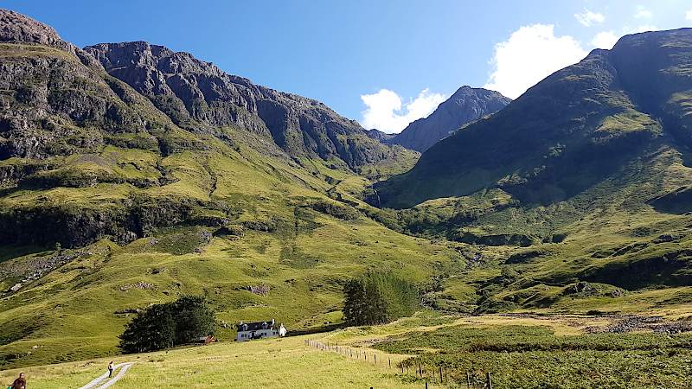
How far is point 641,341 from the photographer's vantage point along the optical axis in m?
52.4

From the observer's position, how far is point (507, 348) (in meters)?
55.8

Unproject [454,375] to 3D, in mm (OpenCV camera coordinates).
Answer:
(11663, 19470, 38375)

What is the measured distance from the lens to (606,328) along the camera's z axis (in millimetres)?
78062

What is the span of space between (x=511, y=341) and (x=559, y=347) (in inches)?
381

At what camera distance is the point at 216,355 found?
7112cm

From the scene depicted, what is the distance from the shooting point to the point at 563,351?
165 feet

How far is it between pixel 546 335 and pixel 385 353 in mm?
34278

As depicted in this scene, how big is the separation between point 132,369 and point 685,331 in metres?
88.5

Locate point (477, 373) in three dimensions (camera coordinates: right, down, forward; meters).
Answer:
(14.24, 19.41, 38.81)

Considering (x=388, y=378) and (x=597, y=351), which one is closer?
(x=388, y=378)

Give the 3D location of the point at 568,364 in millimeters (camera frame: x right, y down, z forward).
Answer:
(24827, 18946, 39812)

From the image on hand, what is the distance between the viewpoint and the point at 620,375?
3316 cm

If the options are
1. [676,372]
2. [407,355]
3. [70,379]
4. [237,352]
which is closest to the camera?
[676,372]

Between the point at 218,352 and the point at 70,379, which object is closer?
the point at 70,379

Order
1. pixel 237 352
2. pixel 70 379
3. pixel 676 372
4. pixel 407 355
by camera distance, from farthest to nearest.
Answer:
pixel 237 352 → pixel 407 355 → pixel 70 379 → pixel 676 372

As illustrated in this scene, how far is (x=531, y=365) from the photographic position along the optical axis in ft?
135

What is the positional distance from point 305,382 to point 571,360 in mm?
31131

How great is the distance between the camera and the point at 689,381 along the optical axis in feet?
97.1

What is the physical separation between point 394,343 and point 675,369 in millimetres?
47323

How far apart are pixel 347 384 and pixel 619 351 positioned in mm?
36124

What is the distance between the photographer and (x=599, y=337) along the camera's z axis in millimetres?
62031

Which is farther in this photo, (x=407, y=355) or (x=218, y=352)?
(x=218, y=352)
